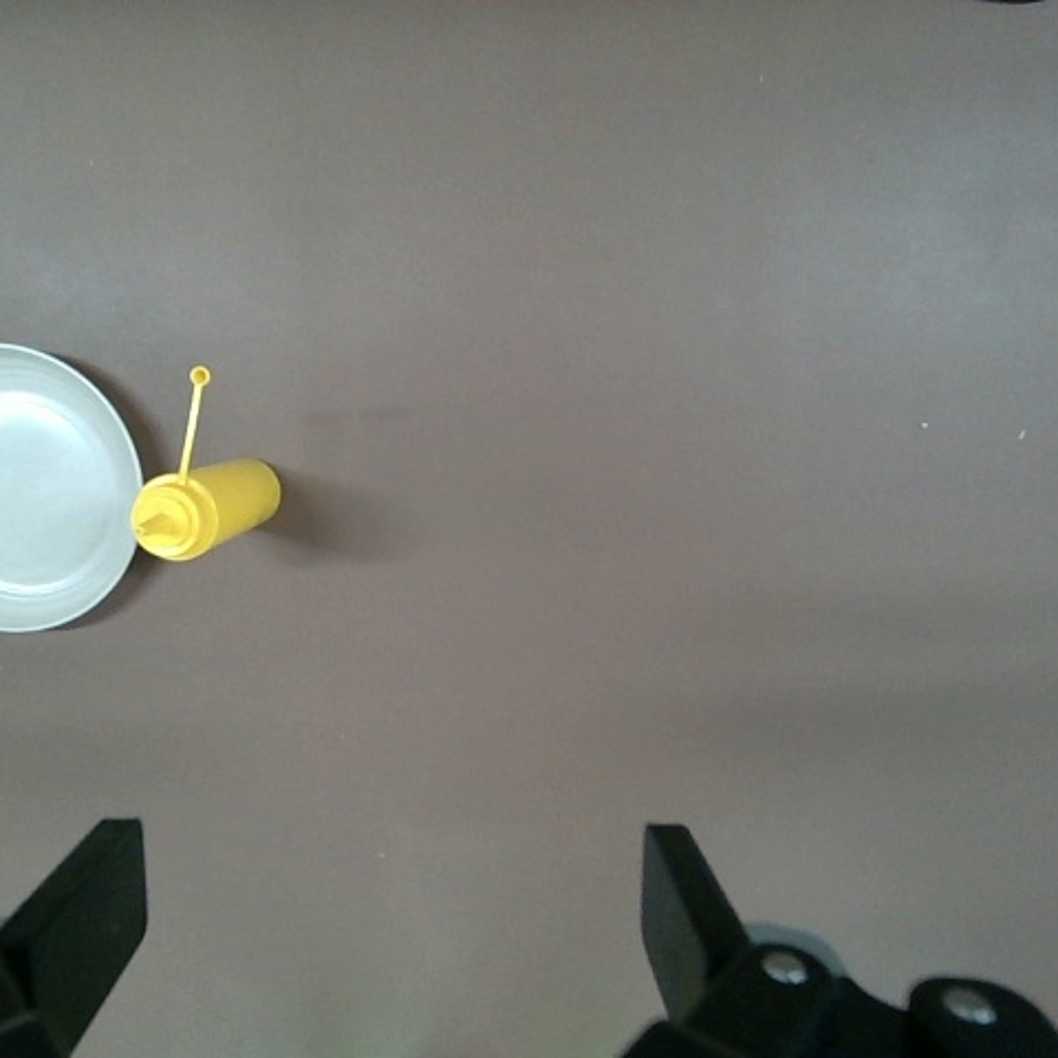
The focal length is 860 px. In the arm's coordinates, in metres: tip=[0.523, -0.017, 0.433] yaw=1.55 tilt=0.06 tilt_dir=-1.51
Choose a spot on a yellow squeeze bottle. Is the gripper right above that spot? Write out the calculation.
Yellow squeeze bottle: pixel (190, 512)
Where the gripper would land: (471, 543)
Error right in the image ~ -0.146 m
Error up in the image ~ 0.036 m
Image right, in the arm's axes = (cos(yaw), sin(yaw)) = (cos(1.55), sin(1.55)) = (0.021, 1.000)
Image up, in the arm's axes = (-sin(yaw), cos(yaw)) = (-1.000, 0.021)
Move = error right * image right + error up * image up = -0.146 * (0.021, 1.000) + 0.036 * (-1.000, 0.021) = (-0.039, -0.145) m
Goal = tip + move = (0.523, -0.017) + (-0.039, -0.145) = (0.484, -0.162) m
Length of the move = sqrt((-0.039)**2 + (-0.145)**2) = 0.150 m
Lined up (within 0.02 m)? 0.150 >= 0.02, so no
